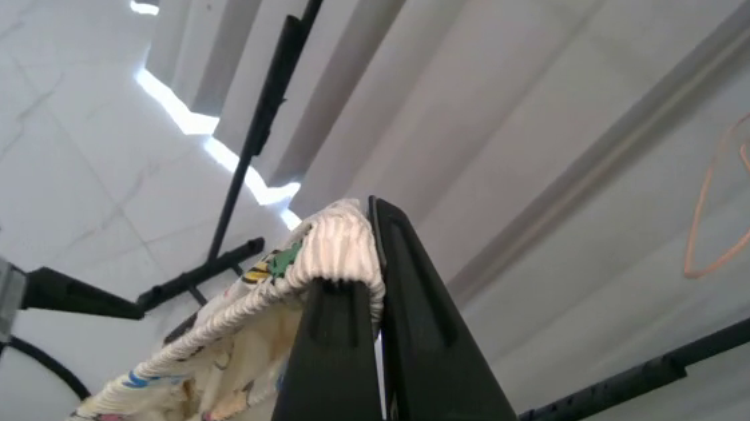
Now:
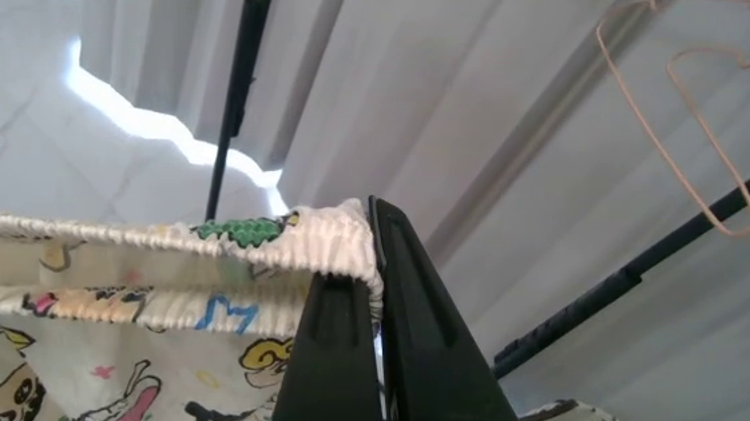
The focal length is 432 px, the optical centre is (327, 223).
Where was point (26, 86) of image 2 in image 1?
[51, 75]
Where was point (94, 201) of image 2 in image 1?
[103, 200]
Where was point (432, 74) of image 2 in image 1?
[469, 114]
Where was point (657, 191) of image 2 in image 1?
[697, 268]
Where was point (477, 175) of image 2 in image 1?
[504, 224]
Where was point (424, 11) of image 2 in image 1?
[469, 49]
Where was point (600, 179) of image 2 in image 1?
[637, 247]
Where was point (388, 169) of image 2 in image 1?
[410, 204]
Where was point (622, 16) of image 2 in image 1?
[681, 81]
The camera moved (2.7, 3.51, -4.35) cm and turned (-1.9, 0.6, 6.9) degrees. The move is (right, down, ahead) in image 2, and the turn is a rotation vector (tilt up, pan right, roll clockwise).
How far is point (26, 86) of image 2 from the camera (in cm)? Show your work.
In image 1: (51, 75)
Lens distortion: small
Without the rotation = (51, 75) rotated by (1.9, -0.6, -6.9) degrees = (25, 93)
Parallax in y = 93 - 86 = 7 px, too small to triangulate
Depth ≈ 135.9 cm
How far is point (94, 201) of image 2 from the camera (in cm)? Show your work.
In image 1: (103, 200)
Lens distortion: small
Without the rotation = (103, 200) rotated by (1.9, -0.6, -6.9) degrees = (95, 213)
Parallax in y = 213 - 201 = 12 px
Pixels from centre = 213 - 223 = -10 px
Depth = (focal length × move down - pixels from centre × move ahead) / parallax = (432 × 3.51 - (-10) × (-4.35)) / 12 = (1516.32 - 43.5) / 12 = 1472.82 / 12 = 122.7 cm
